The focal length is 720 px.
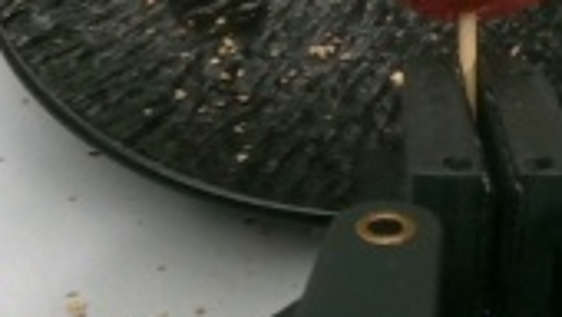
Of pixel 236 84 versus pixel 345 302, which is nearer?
pixel 345 302

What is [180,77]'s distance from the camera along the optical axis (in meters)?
0.171

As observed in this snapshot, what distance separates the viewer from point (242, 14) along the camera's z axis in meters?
0.189

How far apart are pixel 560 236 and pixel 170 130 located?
10.0 centimetres

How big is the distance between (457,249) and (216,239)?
93 mm

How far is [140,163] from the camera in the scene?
14.9 centimetres

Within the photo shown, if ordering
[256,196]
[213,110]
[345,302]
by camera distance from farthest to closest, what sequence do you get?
[213,110] → [256,196] → [345,302]

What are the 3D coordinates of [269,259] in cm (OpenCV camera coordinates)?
(-0.2, 2.1, 16.1)

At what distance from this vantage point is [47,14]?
6.99 inches

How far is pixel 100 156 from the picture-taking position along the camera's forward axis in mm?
178

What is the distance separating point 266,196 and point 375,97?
42mm

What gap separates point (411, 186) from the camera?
0.078 m

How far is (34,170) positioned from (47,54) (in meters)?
0.028

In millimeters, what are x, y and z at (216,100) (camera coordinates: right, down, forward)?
(-14, -13, 166)

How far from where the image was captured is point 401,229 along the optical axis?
0.073 meters

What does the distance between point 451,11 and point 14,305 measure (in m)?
0.115

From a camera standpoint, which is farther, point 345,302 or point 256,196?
point 256,196

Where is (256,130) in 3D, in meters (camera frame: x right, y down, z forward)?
(-0.005, -0.006, 0.160)

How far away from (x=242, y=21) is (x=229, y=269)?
0.064 m

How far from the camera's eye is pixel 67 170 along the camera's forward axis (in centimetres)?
17.7

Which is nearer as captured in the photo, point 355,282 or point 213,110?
point 355,282

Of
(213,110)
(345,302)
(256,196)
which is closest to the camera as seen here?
(345,302)

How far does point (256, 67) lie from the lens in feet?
0.578
